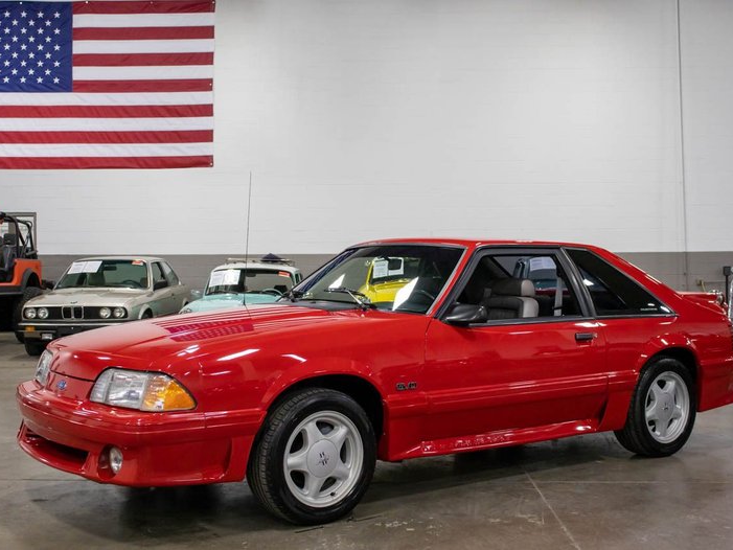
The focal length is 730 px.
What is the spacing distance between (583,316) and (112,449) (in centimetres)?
261

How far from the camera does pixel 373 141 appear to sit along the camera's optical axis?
1396cm

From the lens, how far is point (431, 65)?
1396 cm

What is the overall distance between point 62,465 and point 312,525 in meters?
1.11

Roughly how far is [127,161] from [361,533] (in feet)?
39.0

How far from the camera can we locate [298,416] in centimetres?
318

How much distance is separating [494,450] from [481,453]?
12 cm

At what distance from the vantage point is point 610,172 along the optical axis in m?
14.0

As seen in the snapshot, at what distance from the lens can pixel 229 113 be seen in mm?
13923

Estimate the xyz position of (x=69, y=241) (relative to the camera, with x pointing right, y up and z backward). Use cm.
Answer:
(-560, 64, -1388)

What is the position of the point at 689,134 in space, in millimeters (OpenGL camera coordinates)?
(6216, 2706, -14111)

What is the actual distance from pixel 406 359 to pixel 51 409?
5.23 ft

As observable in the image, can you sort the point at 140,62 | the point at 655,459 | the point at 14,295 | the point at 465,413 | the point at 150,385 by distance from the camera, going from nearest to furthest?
the point at 150,385 < the point at 465,413 < the point at 655,459 < the point at 14,295 < the point at 140,62

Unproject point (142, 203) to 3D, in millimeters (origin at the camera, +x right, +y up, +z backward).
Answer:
(-4214, 1349, -13851)

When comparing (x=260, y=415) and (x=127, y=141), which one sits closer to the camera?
(x=260, y=415)

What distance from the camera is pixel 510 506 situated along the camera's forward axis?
360cm

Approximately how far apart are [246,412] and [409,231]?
11080mm

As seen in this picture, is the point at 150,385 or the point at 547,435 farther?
the point at 547,435

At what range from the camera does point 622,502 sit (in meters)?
3.66

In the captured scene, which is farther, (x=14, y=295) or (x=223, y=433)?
(x=14, y=295)

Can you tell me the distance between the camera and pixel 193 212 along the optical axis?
546 inches

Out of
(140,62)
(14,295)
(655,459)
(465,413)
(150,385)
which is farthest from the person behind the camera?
(140,62)

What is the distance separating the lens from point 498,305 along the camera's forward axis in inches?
158
